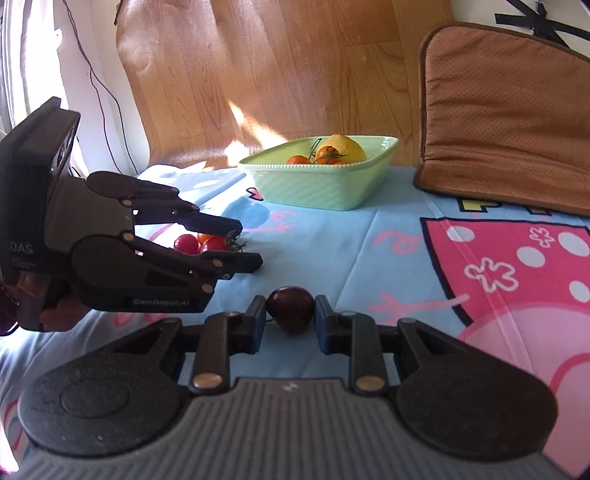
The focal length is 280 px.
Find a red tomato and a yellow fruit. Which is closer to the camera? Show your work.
Red tomato: at (216, 242), depth ≈ 22.4 cm
Yellow fruit: at (347, 147), depth ≈ 32.0 cm
Depths: 22.4 < 32.0
Answer: red tomato
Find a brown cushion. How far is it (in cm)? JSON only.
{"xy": [505, 105], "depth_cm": 26.9}
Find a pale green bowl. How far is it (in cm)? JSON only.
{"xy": [330, 187], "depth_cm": 26.2}
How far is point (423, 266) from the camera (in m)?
0.181
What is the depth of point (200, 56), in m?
0.459
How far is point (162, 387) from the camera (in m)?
0.051
